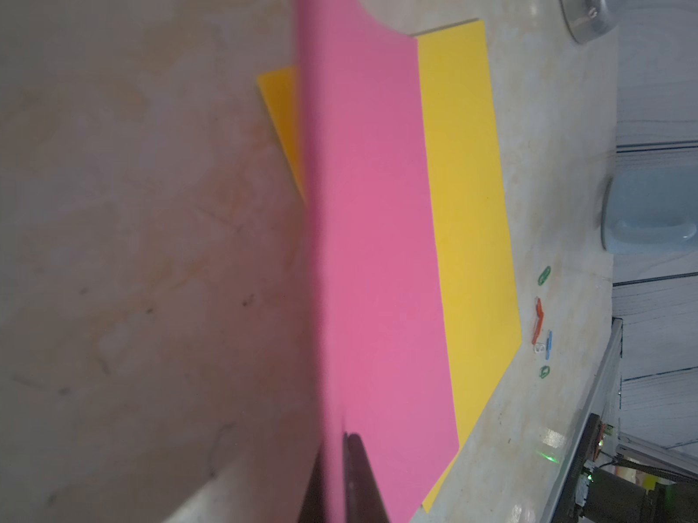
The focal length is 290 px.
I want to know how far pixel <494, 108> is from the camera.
0.175 metres
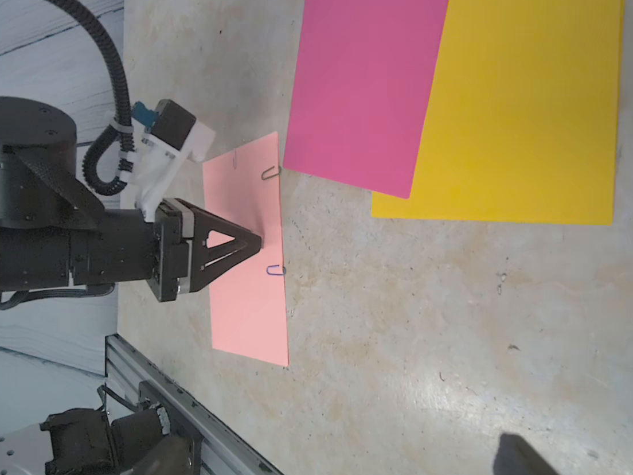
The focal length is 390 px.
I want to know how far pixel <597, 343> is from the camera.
0.181 metres
